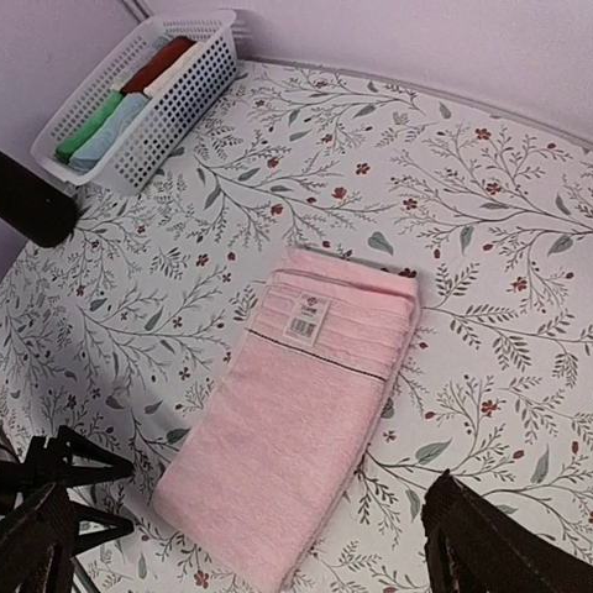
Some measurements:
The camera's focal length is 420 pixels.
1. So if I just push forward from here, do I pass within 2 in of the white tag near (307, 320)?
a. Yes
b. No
b.
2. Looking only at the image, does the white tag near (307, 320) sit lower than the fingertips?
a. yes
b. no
b.
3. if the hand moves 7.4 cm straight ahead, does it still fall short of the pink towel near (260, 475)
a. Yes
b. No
a.
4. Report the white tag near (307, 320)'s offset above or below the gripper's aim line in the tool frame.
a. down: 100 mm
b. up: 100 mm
a.
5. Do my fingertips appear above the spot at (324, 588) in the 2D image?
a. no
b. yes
b.
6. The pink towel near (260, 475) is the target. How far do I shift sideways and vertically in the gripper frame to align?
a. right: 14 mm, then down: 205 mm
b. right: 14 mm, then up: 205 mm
a.
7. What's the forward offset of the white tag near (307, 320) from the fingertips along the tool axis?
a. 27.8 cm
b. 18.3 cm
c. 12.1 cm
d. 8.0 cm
a.
